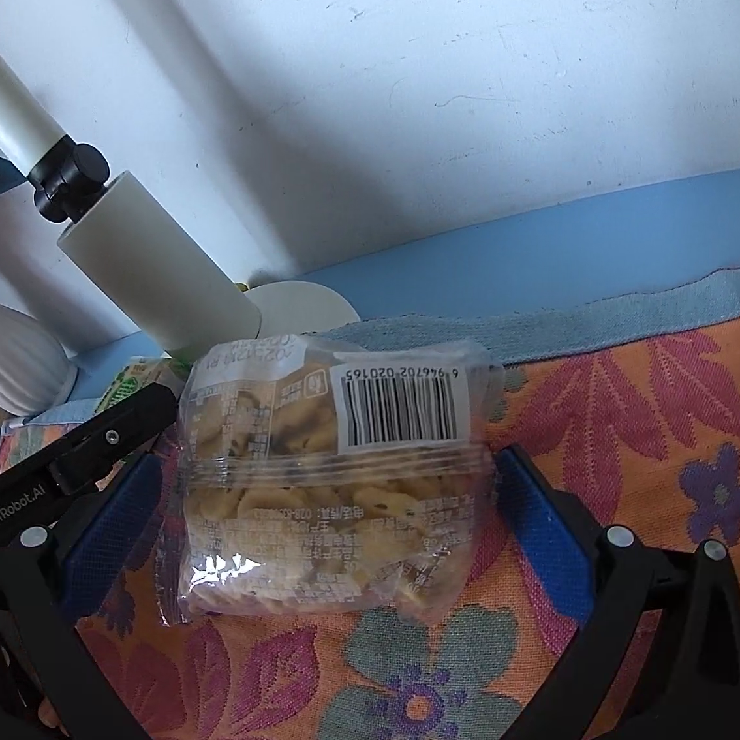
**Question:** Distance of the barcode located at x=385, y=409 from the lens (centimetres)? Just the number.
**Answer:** 8.6

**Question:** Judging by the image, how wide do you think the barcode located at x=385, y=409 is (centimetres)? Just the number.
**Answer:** 1.4

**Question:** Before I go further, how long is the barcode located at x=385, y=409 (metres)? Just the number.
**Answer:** 0.025

